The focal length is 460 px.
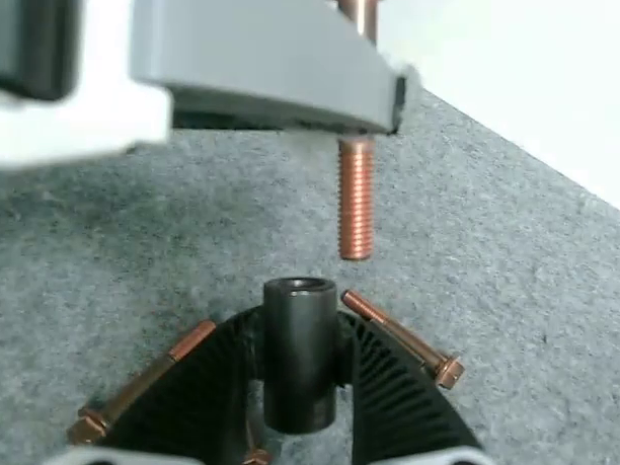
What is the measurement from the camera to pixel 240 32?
61mm

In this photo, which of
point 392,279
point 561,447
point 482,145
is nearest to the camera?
point 561,447

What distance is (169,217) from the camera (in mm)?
276

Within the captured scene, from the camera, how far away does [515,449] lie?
0.711 feet

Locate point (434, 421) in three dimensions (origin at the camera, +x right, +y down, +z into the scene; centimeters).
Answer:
(2.3, 3.5, 8.4)

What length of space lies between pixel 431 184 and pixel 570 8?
198 millimetres

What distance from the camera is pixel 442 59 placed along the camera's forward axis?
47.9 cm

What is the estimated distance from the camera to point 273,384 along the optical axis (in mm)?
115

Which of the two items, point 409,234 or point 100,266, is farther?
point 409,234

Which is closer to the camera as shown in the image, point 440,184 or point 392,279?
point 392,279

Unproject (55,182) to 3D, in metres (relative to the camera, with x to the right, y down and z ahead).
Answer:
(-0.150, -0.029, 0.276)

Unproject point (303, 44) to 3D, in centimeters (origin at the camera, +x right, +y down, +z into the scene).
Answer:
(-0.1, -2.9, 7.0)

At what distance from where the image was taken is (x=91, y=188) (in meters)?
0.279

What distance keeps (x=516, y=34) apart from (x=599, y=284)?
0.242 meters

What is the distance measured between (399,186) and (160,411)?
0.962 feet

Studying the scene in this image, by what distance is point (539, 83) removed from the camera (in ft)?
1.383

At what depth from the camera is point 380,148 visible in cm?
38.9

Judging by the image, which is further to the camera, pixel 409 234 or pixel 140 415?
pixel 409 234

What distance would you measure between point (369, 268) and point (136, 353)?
13.9 centimetres

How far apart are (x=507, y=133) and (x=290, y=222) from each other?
0.927 feet

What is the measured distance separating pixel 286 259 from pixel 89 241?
107 mm

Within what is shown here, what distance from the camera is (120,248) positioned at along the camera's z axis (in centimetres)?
25.2

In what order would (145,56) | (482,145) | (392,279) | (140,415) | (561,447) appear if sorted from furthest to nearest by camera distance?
(482,145) > (392,279) > (561,447) > (140,415) > (145,56)
